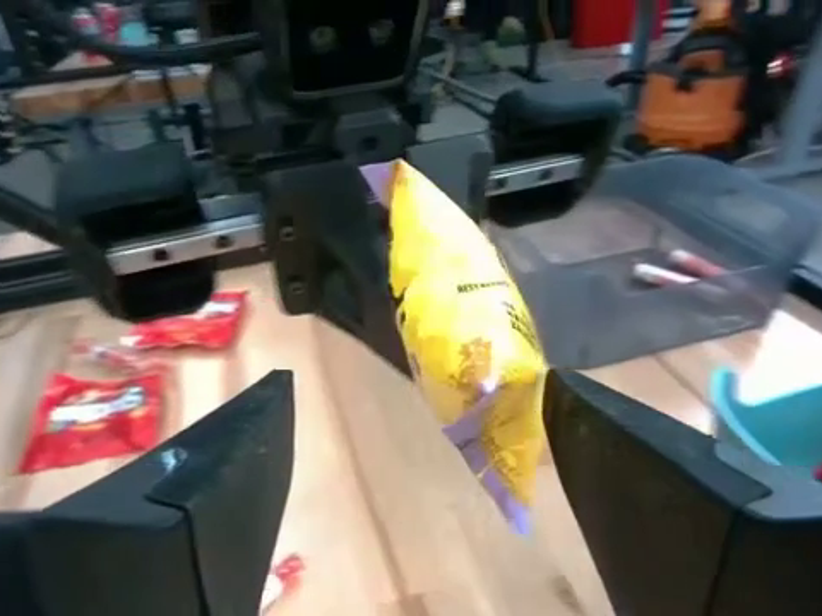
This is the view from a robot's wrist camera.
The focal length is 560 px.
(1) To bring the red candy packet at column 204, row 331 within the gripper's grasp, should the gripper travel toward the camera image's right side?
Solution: no
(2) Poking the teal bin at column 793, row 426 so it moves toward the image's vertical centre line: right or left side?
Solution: right
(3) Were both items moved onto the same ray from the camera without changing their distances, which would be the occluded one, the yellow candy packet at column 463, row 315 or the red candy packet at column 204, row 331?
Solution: the red candy packet
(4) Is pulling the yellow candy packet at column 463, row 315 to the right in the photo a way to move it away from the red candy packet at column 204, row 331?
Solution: yes
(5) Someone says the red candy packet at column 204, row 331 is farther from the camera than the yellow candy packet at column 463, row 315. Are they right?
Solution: yes
